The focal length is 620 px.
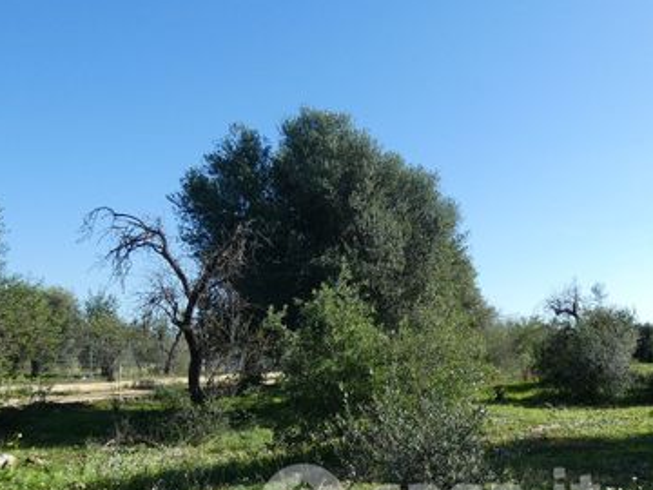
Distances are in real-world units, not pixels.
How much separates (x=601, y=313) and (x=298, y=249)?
548 inches

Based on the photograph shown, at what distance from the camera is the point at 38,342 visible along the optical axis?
30655 millimetres

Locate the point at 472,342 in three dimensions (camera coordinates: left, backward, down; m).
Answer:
(-2.84, -11.67, 1.89)

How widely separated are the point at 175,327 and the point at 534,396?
15.1m

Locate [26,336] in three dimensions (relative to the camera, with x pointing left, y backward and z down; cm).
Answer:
(1189, -2728, 380)

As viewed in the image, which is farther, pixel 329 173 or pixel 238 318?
pixel 329 173

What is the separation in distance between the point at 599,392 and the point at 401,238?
10.2 meters

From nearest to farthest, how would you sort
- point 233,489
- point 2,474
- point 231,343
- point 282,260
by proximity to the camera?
point 233,489, point 2,474, point 231,343, point 282,260

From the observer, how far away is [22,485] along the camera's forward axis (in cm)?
1088

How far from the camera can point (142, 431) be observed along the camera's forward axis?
16.4 m

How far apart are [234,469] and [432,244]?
15.3 meters

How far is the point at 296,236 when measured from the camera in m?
23.6

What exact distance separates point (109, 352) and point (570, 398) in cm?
3386

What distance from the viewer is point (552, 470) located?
1007 centimetres

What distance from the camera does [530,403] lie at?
2340 centimetres

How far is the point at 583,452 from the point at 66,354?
168 feet

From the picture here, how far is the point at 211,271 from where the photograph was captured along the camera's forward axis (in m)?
18.8

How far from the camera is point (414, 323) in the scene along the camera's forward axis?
14.1 m

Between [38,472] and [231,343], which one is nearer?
[38,472]

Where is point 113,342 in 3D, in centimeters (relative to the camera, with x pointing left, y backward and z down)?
(1450, -4594, 689)

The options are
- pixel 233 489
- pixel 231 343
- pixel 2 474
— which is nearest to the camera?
pixel 233 489

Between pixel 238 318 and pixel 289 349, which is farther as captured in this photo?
pixel 238 318

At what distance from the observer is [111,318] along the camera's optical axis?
46163 mm
